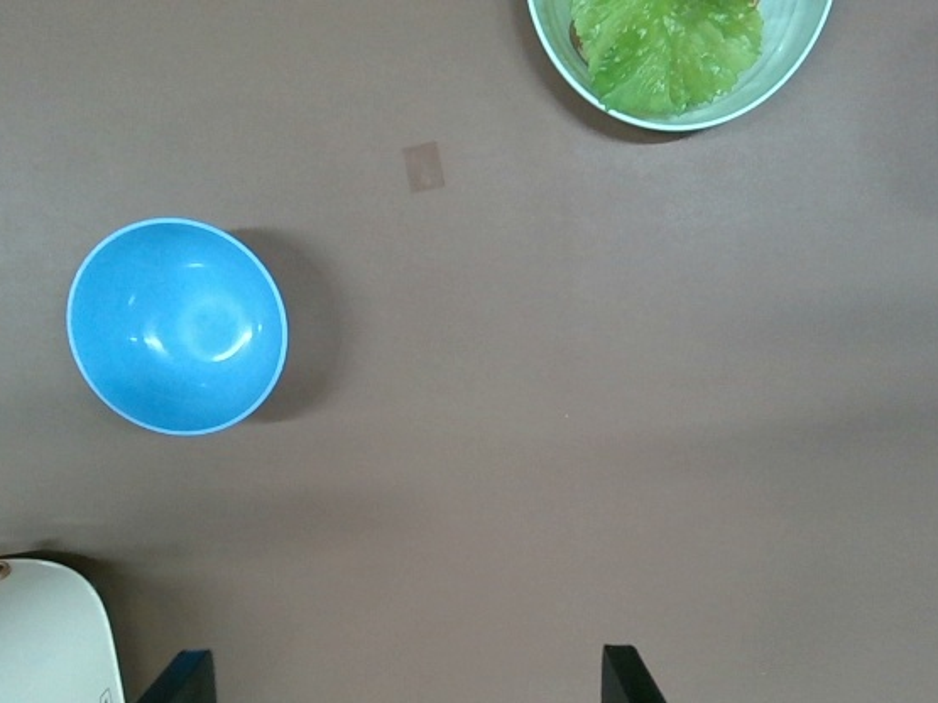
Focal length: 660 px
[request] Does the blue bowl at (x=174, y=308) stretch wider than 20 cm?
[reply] no
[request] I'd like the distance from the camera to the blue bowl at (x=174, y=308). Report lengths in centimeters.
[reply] 44.8 cm
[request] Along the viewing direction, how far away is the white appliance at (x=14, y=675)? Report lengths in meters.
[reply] 0.381 m
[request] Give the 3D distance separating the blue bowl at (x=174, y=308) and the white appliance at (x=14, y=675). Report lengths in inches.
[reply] 9.6 in
